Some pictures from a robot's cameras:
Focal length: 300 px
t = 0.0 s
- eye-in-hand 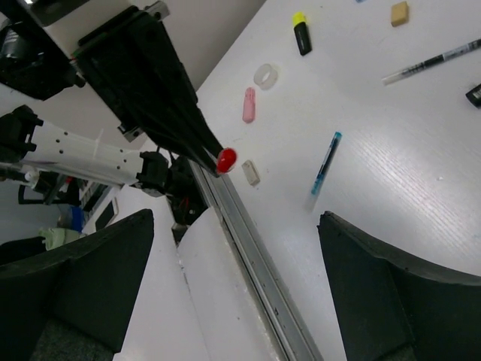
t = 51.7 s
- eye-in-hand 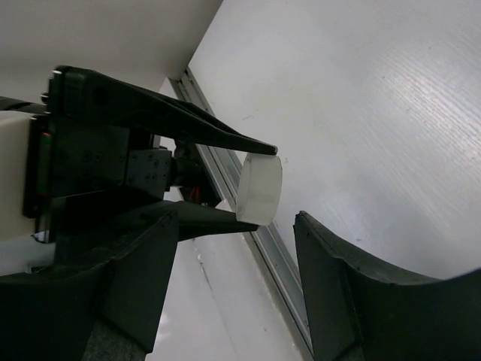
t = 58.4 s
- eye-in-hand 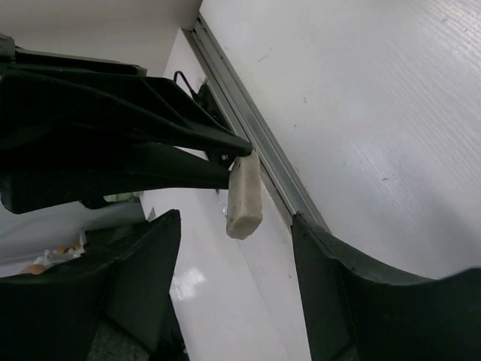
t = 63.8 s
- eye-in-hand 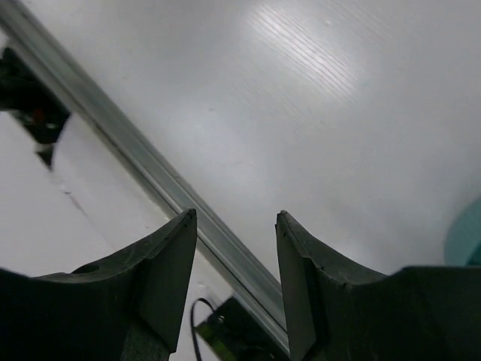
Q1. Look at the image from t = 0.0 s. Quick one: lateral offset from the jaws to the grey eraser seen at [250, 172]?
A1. right 0.01 metres

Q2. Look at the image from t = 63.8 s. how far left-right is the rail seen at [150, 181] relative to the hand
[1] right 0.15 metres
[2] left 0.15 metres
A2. 2

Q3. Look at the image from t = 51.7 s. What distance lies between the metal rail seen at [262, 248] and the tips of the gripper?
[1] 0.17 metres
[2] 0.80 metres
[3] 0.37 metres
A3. 3

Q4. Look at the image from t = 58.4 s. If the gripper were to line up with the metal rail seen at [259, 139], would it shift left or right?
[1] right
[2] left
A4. 1

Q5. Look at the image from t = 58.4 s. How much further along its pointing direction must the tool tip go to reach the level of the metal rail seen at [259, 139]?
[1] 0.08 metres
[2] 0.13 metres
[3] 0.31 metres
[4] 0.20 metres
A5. 3

